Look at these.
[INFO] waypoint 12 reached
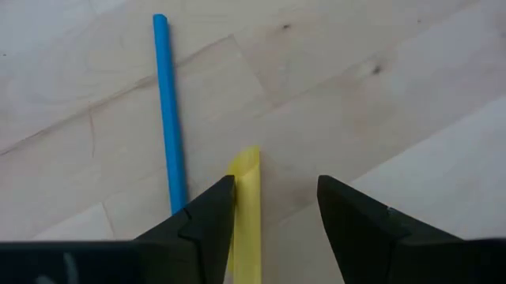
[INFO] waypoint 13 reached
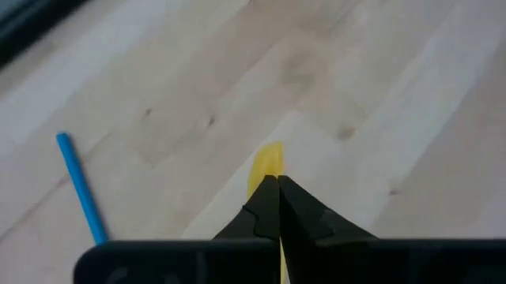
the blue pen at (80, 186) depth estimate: 17.7 centimeters
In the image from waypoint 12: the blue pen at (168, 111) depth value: 11.7 centimeters
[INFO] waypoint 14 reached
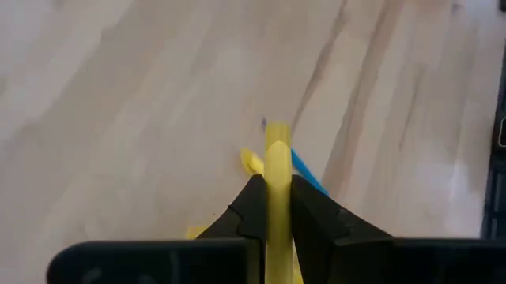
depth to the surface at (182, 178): 20.9 centimeters
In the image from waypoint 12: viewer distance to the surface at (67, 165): 11.8 centimeters
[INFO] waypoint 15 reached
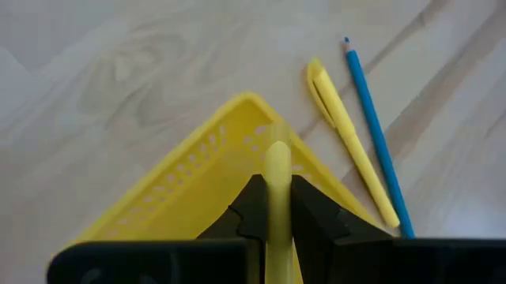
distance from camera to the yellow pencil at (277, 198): 9.6 centimeters
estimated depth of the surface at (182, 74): 16.9 centimeters
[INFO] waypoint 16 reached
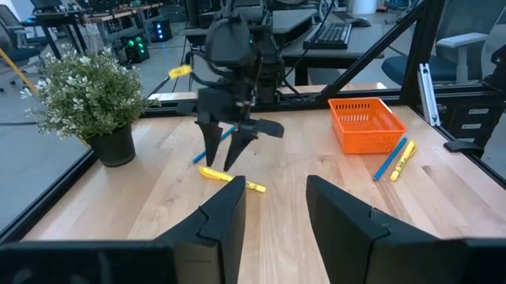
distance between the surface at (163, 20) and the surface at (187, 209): 542.2 centimeters
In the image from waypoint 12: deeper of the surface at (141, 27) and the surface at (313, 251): the surface at (141, 27)
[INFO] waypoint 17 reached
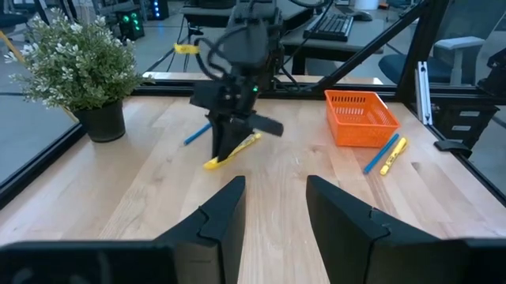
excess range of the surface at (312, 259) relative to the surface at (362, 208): 22.8 centimeters
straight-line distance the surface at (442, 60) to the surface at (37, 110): 334.8 centimeters
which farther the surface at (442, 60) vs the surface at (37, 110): the surface at (37, 110)
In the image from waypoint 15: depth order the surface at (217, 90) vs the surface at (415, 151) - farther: the surface at (415, 151)
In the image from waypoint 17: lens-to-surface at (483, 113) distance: 64.8 centimeters
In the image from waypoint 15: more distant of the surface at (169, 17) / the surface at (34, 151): the surface at (169, 17)
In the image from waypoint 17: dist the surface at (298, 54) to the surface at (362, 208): 94.7 centimeters
